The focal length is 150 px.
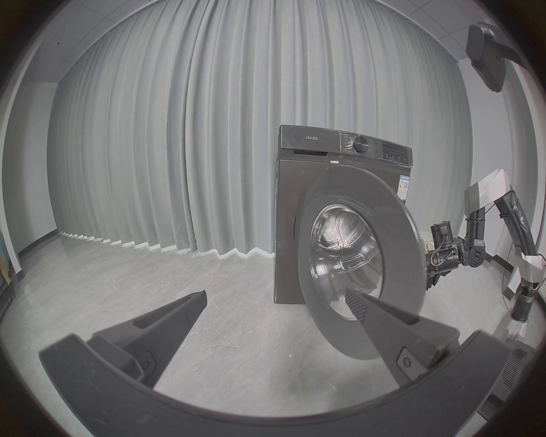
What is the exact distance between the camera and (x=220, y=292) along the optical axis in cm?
80.2

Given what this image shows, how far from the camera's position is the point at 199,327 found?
1.848 feet

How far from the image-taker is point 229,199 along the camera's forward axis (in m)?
1.095

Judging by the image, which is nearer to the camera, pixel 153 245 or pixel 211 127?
pixel 211 127

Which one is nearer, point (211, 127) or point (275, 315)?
point (275, 315)

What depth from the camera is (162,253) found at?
112.4cm

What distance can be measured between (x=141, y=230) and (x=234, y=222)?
97.3 cm

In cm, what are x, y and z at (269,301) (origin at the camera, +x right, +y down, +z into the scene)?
(-2.0, 46.5, 76.1)

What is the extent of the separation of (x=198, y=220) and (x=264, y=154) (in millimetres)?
705

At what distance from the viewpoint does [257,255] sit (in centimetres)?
120.9

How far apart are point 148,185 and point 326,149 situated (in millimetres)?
1339

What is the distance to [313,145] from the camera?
467 millimetres

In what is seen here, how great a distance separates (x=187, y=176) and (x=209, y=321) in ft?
3.073

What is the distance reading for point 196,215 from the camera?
1066 millimetres

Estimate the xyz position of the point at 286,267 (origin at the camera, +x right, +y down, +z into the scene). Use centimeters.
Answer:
(6.3, 22.0, 63.7)

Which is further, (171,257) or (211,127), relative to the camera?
(171,257)

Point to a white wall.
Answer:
(22, 170)

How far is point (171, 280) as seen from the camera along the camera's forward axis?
84.0cm
